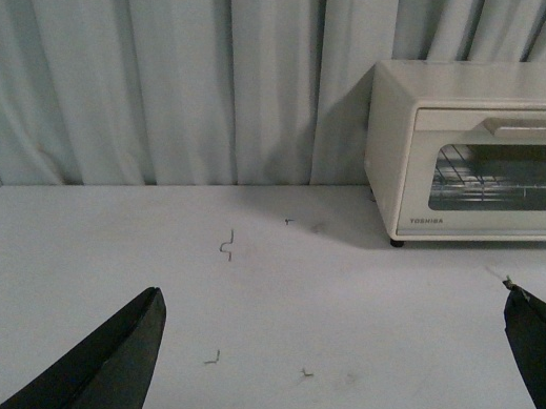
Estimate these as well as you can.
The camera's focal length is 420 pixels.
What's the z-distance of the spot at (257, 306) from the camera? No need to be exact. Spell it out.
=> forty-six centimetres
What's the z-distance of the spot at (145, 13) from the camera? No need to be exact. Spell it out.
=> fifty-three centimetres
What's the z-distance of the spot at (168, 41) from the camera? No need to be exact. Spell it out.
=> fifty-five centimetres
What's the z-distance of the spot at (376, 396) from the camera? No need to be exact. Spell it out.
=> thirty-six centimetres
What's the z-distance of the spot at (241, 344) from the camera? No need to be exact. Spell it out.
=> forty-one centimetres
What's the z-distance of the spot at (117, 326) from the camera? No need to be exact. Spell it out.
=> eight centimetres
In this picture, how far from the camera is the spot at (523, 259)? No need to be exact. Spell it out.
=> fifty-two centimetres
